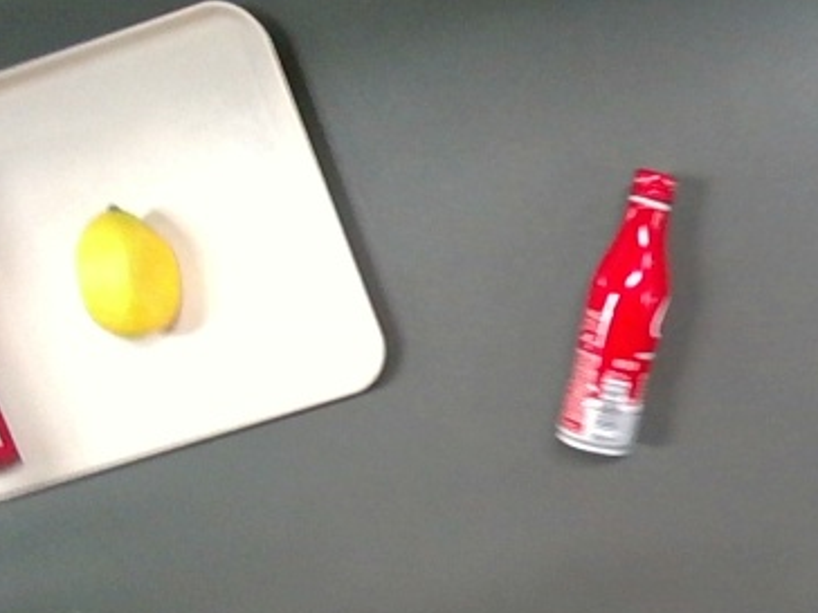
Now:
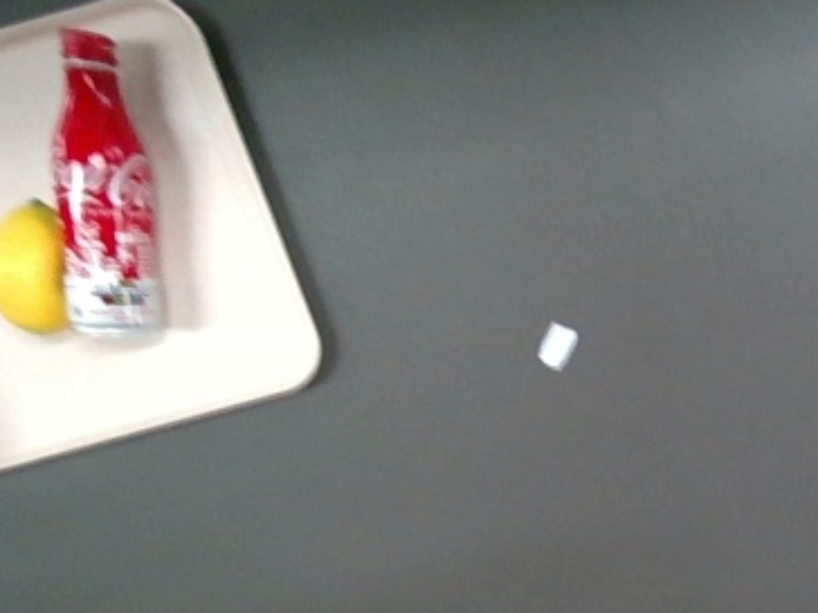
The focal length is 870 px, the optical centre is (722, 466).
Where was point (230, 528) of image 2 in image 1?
[299, 530]
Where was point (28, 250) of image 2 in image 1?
[110, 255]
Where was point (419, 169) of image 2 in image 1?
[482, 167]
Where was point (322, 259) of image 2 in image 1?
[387, 259]
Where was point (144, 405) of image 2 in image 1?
[217, 408]
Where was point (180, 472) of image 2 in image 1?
[251, 475]
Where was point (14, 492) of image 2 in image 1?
[96, 495]
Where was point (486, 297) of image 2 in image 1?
[549, 295]
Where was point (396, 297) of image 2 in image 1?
[460, 297]
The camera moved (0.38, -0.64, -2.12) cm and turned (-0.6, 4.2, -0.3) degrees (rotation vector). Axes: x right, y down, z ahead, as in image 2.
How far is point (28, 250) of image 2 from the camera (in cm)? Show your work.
Match in image 1: (110, 255)
Lens distortion: too large to triangulate
Depth by eye ≈ 55.5 cm
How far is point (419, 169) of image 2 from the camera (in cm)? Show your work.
Match in image 1: (482, 167)
Lens distortion: small
Corrected for the turn = (482, 167) rotated by (0.6, -4.2, 0.3) degrees = (412, 148)
Parallax in y = 148 − 169 = -21 px
Pixels from centre = 148 − 466 = -318 px
Depth = (focal length × move down − pixels from centre × move ahead) ÷ parallax = (870 × (-0.64) − (-318) × (-2.12)) ÷ (-21) = (-556.8 − 674.16) ÷ (-21) = -1230.96 ÷ (-21) = 58.6 cm
